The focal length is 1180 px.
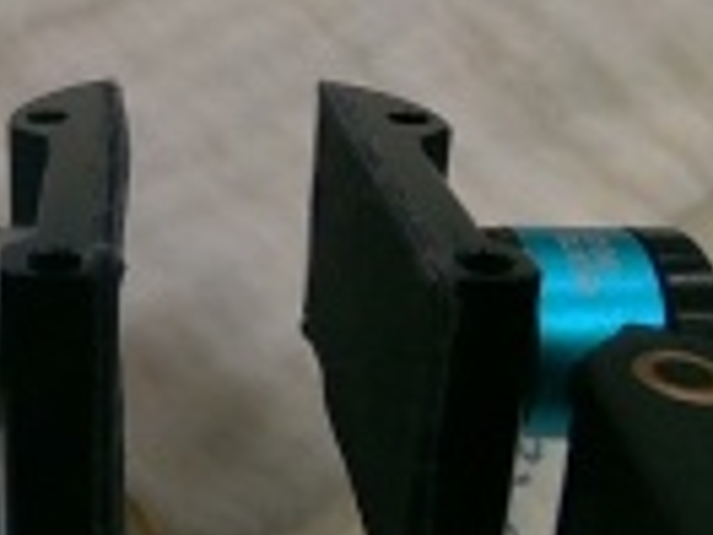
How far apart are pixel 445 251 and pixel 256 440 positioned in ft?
0.18

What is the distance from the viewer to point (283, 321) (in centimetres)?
13.7

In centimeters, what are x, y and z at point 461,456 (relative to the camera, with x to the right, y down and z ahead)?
(0.6, 1.2, 8.1)

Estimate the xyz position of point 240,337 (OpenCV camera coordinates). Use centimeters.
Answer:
(-1.4, 0.8, 13.5)

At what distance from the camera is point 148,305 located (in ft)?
0.43

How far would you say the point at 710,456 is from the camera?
0.228 ft

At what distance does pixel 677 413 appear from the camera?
0.07m

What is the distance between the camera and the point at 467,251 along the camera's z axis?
81mm

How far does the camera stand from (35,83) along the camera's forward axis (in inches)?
5.43

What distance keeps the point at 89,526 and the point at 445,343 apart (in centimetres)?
2.6

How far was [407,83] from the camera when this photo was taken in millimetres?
158

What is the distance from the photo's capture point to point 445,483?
8.1 centimetres

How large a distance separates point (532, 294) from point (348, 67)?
83 mm

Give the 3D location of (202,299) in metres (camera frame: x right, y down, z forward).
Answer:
(-0.018, 0.004, 0.135)

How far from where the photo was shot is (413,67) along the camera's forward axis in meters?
0.16
